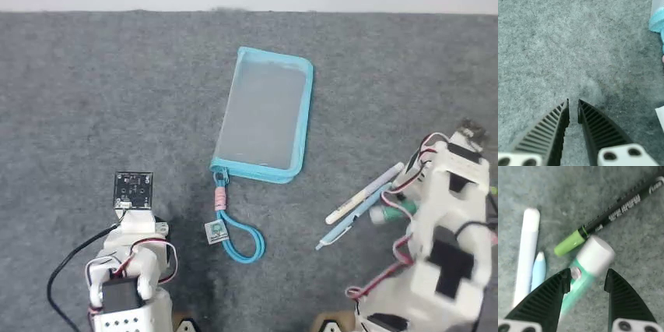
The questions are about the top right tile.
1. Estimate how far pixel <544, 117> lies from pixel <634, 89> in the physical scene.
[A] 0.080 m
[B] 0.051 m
[A] 0.080 m
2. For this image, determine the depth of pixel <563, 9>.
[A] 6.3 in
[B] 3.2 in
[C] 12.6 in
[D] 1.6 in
[A] 6.3 in
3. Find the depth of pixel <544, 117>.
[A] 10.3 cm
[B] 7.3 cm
[A] 10.3 cm
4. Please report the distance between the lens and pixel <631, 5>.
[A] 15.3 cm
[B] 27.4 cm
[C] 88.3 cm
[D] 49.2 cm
[A] 15.3 cm
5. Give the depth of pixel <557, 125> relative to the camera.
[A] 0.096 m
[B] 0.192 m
[A] 0.096 m
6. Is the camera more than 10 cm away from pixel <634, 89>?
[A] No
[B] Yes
[B] Yes
